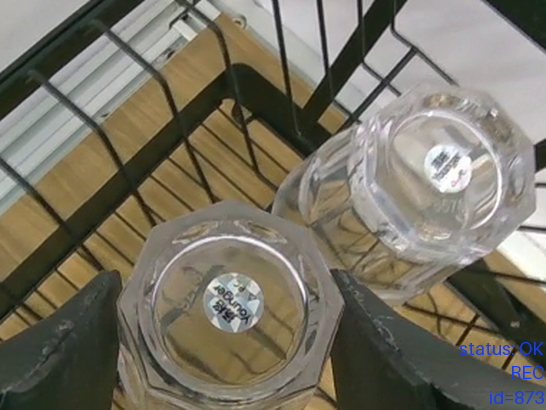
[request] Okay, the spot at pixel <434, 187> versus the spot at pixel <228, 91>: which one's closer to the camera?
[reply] spot at pixel <434, 187>
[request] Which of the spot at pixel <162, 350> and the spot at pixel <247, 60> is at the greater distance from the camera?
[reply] spot at pixel <247, 60>
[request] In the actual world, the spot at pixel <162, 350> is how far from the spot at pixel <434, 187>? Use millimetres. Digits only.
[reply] 82
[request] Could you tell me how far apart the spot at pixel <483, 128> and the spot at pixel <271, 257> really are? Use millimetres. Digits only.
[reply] 72
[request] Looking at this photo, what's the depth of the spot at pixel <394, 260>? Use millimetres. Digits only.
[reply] 160
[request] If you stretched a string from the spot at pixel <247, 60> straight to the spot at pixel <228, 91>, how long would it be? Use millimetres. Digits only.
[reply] 53
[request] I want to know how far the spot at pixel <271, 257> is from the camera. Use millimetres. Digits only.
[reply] 129
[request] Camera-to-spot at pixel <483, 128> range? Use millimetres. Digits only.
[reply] 156
